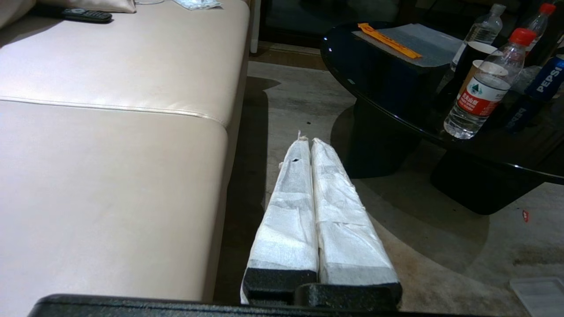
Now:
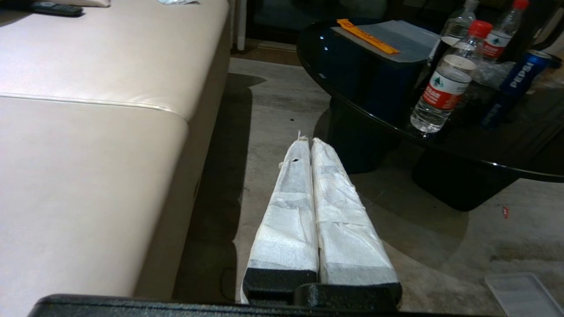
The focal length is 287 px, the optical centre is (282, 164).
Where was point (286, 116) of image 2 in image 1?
[303, 119]
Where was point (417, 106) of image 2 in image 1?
[452, 112]
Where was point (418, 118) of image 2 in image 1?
[451, 124]
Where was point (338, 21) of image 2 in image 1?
[359, 25]
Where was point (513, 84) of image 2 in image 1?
[539, 89]
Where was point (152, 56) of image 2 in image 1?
[183, 62]
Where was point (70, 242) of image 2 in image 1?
[135, 252]
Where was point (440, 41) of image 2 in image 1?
[467, 46]
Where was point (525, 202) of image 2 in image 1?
[544, 205]
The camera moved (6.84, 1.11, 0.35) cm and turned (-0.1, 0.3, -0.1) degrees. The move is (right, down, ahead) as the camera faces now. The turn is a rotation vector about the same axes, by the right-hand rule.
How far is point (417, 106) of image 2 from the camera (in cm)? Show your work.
In image 1: (452, 112)
Lens distortion: small
Without the rotation = (452, 112) rotated by (0.1, -0.3, 0.1) degrees = (450, 112)
Shift in x = 450 − 417 = 33 px
Pixels from centre = 450 − 282 = 168 px
Depth = (focal length × move right − pixels from centre × move ahead) / shift = (287 × 6.84 − 168 × 0.35) / 33 = (1963.08 − 58.8) / 33 = 1904.28 / 33 = 57.7 cm
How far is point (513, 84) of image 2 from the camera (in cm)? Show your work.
In image 1: (539, 89)
Lens distortion: small
Without the rotation = (539, 89) rotated by (0.1, -0.3, 0.1) degrees = (537, 89)
Shift in x = 537 − 513 = 24 px
Pixels from centre = 537 − 282 = 255 px
Depth = (focal length × move right − pixels from centre × move ahead) / shift = (287 × 6.84 − 255 × 0.35) / 24 = (1963.08 − 89.25) / 24 = 1873.83 / 24 = 78.1 cm
